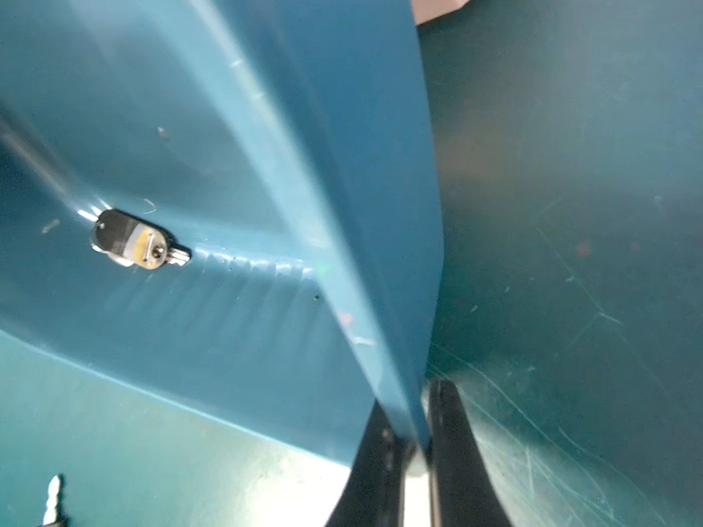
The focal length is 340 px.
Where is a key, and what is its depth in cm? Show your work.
Position in the image: (135, 242)
Endpoints: (93, 227), (184, 264)
Size in pixels = √((184 − 93)² + (264 − 227)²) = 98 px
Physical size ≈ 5.1 cm
Depth = focal length × physical size ÷ size in pixels = 340 × 5.1 ÷ 98 = 17.7 cm
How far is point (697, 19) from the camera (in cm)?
13.8
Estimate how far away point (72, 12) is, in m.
0.114
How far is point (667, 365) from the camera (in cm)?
11.5
